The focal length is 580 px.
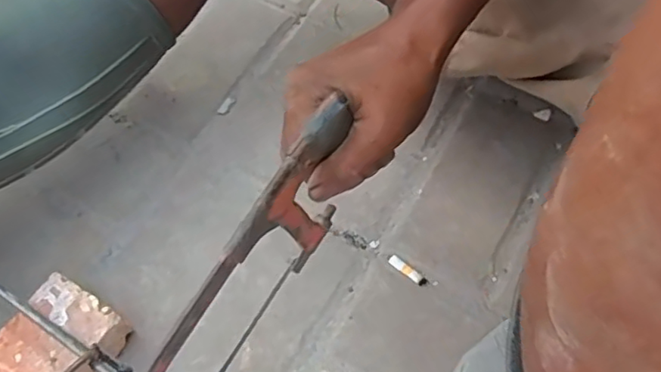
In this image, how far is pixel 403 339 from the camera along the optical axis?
489 millimetres

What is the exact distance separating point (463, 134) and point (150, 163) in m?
0.315

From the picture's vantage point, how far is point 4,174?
459 millimetres

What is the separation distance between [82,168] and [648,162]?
0.597m

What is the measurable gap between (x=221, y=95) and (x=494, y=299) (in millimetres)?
342

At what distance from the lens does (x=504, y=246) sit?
1.706 feet

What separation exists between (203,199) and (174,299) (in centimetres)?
10.3

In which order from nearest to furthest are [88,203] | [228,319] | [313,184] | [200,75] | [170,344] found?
1. [170,344]
2. [313,184]
3. [228,319]
4. [88,203]
5. [200,75]

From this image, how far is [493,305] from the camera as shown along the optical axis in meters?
0.496

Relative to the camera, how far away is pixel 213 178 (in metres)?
0.576

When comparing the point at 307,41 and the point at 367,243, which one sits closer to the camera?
the point at 367,243

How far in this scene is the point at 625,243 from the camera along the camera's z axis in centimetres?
8.2

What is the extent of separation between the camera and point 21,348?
462 millimetres

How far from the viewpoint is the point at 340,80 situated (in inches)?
12.52

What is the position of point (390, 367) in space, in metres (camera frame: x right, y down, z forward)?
(0.050, 0.151, 0.481)

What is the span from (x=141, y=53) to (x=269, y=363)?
0.281 metres

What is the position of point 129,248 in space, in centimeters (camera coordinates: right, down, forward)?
(-19.0, 5.9, 54.7)

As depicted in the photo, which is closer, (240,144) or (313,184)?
(313,184)

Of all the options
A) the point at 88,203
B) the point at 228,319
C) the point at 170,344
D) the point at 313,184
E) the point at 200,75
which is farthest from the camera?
the point at 200,75

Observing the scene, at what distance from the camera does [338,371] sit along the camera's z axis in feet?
1.578

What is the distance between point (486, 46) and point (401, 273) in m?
0.206

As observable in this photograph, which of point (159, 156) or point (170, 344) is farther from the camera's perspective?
point (159, 156)

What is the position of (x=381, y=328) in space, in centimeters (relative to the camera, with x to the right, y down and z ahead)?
(4.4, 12.2, 49.5)
